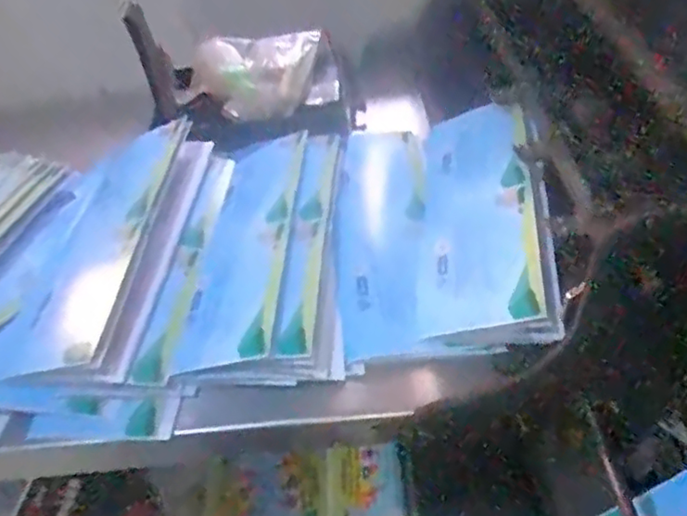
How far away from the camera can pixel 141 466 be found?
1.464 m

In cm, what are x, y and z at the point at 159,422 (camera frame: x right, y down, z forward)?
(-14.8, 13.2, 51.3)

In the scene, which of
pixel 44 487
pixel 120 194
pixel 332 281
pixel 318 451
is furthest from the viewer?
pixel 44 487

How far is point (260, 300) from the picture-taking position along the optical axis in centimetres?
53.9

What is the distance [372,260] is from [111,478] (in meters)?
1.114

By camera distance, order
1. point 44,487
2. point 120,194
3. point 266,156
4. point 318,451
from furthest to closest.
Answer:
point 44,487 > point 318,451 > point 266,156 > point 120,194

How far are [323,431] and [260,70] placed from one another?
65.5 cm

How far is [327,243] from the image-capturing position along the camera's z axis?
0.601 metres

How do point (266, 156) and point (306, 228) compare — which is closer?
point (306, 228)

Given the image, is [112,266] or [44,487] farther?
[44,487]

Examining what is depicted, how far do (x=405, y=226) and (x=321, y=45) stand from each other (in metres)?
0.291

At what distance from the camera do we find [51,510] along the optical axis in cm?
142.5

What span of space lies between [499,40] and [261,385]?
0.492 m

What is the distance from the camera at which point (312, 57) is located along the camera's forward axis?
787mm

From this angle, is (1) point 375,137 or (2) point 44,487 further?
(2) point 44,487

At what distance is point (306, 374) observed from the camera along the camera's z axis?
0.516m

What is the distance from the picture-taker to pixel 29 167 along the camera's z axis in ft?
2.263

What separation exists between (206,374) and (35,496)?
3.810 feet

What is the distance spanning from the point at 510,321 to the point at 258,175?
31.4 cm

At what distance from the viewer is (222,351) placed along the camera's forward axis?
0.511 m

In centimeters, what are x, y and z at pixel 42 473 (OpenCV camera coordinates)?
(-65.3, 46.7, 138.8)

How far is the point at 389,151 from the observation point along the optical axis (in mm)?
714

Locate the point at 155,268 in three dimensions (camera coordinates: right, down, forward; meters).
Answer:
(-0.171, 0.010, 0.581)
